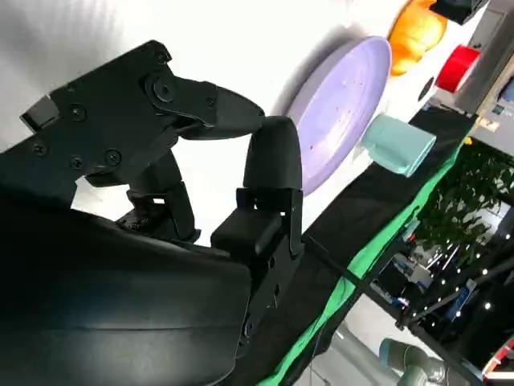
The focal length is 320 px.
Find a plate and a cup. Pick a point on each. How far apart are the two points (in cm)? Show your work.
Plate: at (337, 112), depth: about 38.0 cm
Cup: at (397, 144), depth: about 49.8 cm
Difference across the image: about 12.8 cm
Depth difference = 49.8 - 38.0 = 11.8 cm
Straight-line distance = sqrt(difference across the image^2 + depth difference^2) = sqrt(12.8^2 + 11.8^2) = 17.4 cm
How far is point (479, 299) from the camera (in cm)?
553.7
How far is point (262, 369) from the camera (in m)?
0.850
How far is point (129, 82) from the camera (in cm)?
7.1
